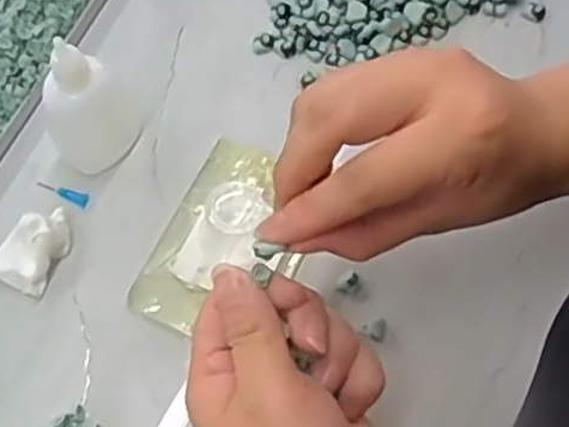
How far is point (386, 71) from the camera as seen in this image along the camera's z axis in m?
0.25

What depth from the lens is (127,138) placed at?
0.40 meters

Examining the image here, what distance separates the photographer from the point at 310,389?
10.75 inches

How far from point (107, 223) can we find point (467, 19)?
0.767ft

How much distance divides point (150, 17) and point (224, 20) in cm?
4.3

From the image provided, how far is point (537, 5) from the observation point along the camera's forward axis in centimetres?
44.9

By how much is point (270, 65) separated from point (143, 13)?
8.2 centimetres

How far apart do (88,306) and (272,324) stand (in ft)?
0.44

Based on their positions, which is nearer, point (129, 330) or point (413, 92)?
point (413, 92)

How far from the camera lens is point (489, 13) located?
17.63 inches

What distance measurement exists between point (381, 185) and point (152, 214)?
17.6 centimetres

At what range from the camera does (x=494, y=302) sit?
0.38 metres

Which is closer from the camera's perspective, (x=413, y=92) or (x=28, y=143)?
(x=413, y=92)

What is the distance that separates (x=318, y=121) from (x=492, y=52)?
229mm

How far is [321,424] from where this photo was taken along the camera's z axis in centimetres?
26.8

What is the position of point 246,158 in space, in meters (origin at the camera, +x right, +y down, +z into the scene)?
(-0.021, -0.028, 0.403)

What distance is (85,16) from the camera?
432 mm

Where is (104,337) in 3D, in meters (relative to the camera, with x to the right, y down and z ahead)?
(-0.090, 0.062, 0.369)

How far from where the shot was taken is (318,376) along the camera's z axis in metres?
0.29

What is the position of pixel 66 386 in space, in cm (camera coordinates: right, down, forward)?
(-10.7, 8.5, 35.9)
